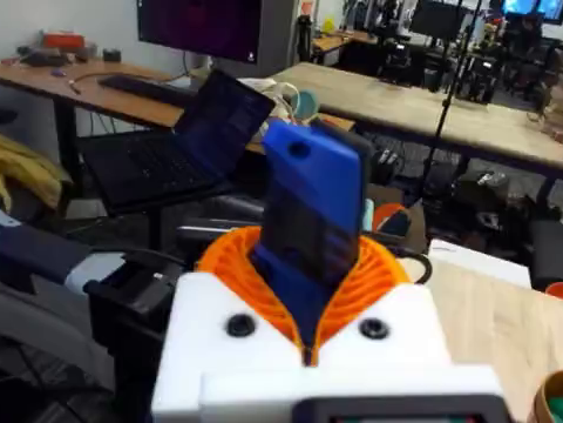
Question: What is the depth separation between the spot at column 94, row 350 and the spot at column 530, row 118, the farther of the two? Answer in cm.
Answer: 202.1

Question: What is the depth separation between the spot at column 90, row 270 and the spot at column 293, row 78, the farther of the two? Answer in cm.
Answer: 198.2

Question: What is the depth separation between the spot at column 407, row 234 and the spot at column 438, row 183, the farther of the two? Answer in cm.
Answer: 166.8

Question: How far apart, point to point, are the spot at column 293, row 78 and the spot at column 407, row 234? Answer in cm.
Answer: 157.9

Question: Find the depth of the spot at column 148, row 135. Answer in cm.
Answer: 105.9

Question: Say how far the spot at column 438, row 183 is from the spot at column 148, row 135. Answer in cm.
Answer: 207.1

